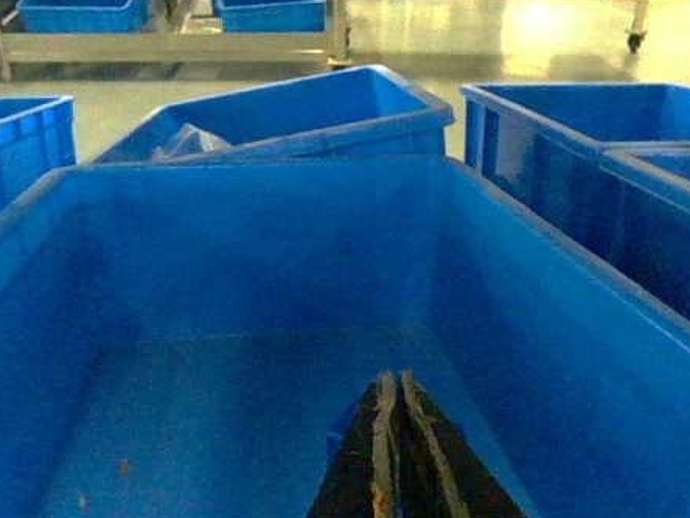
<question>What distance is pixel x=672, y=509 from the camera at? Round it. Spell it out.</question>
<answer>twenty-four centimetres</answer>
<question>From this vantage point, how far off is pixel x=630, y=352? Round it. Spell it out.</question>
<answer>twenty-seven centimetres</answer>
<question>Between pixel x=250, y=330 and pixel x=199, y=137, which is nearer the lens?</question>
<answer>pixel x=250, y=330</answer>
